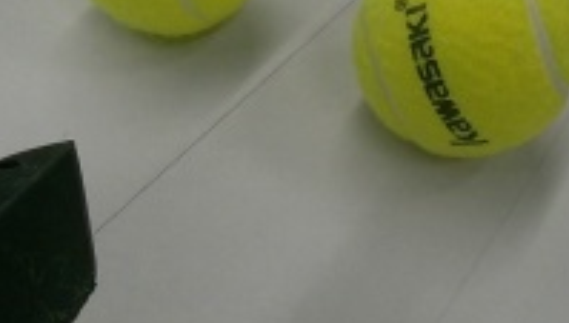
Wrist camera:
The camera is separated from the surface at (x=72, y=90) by 21.3 cm.
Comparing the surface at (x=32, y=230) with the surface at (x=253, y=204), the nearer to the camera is the surface at (x=32, y=230).
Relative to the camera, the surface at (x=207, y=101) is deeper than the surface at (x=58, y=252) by 12.3 cm.
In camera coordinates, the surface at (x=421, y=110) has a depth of 16.8 cm.
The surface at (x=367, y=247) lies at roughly 17.6 cm from the camera.
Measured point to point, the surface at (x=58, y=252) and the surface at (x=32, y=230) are 0.7 cm apart.
